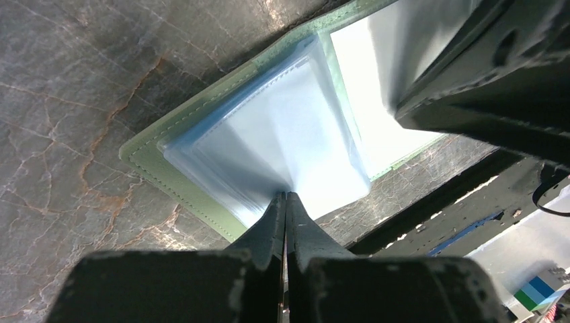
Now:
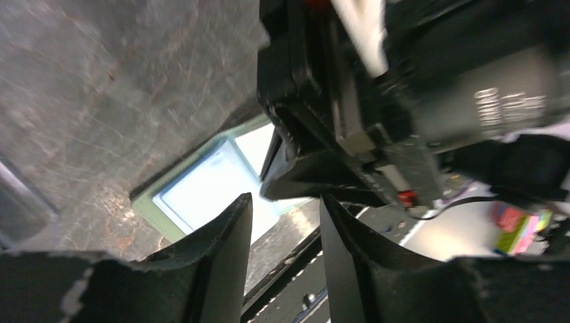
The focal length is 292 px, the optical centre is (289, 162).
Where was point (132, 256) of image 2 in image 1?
[130, 224]
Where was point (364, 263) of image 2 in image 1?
on the gripper
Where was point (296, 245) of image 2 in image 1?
[373, 227]
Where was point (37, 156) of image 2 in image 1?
out of view
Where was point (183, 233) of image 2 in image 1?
[214, 199]
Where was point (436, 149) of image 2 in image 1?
moved
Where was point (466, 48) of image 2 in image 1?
out of view
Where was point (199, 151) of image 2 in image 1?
[254, 60]
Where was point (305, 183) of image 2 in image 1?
moved
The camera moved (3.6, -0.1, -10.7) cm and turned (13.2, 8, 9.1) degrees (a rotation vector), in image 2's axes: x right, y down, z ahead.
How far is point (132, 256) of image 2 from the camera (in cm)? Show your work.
Same point in image 1: (130, 224)
Lens distortion: small
Without the rotation = (130, 224) rotated by (-13.2, -8, -9.1) degrees = (74, 344)
Parallax in y = 344 - 256 = 88 px
Pixels from centre = 344 - 162 = 182 px
Depth = (focal length * move down - pixels from centre * move ahead) / parallax = (292 * (-0.1) - 182 * (-10.7)) / 88 = (-29.2 - (-1947.4)) / 88 = 1918.2 / 88 = 21.8 cm
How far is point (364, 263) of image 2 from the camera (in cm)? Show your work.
Same point in image 1: it moves with the camera, so can't triangulate
Depth ~ 6.6 cm
